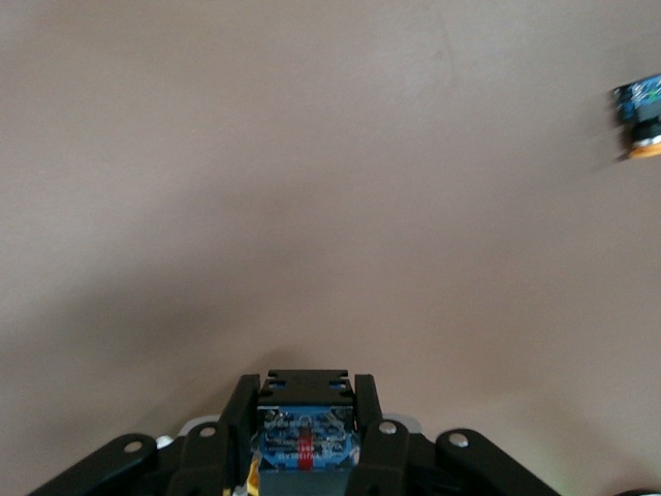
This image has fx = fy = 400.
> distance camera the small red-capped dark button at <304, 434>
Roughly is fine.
Estimated at 5 in.
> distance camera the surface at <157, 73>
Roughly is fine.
Estimated at 16 in.
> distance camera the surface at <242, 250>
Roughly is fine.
Estimated at 18 in.
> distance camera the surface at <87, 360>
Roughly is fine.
Estimated at 20 in.
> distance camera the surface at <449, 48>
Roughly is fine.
Estimated at 16 in.
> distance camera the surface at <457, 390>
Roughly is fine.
Estimated at 20 in.
